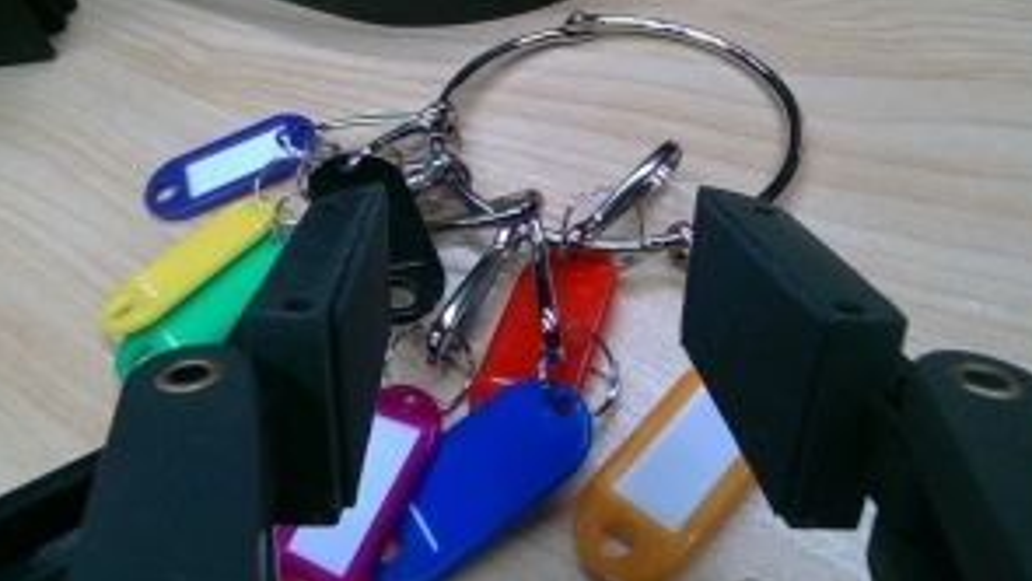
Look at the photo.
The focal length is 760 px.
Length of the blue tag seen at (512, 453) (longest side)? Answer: 4.0 cm
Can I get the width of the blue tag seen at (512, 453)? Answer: 1.8 cm
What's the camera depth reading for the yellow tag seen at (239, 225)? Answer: 17.6 cm
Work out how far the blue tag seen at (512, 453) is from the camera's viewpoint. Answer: 13.1 cm
